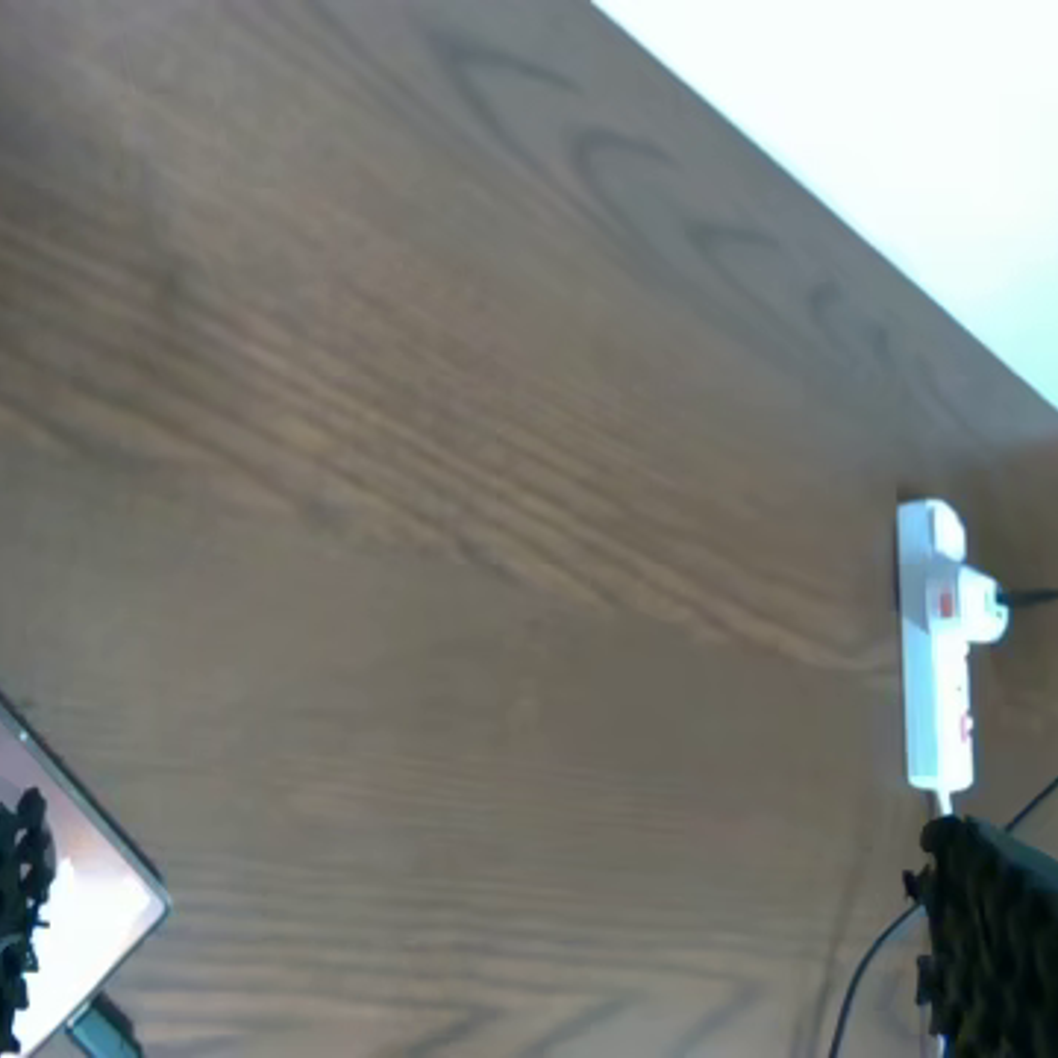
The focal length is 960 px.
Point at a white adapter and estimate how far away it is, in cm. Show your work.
Pixel: (950, 603)
Edge pixels: (948, 508), (961, 790)
Apparent size = sqrt((961 - 948)**2 + (790 - 508)**2) = 282 px
Physical size ~ 20.2 cm
Distance from the camera = focal length * physical size / apparent size = 960 * 20.2 / 282 = 68.8 cm
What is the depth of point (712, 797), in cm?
51.2
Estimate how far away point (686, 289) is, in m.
0.572
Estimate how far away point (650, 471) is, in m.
0.520
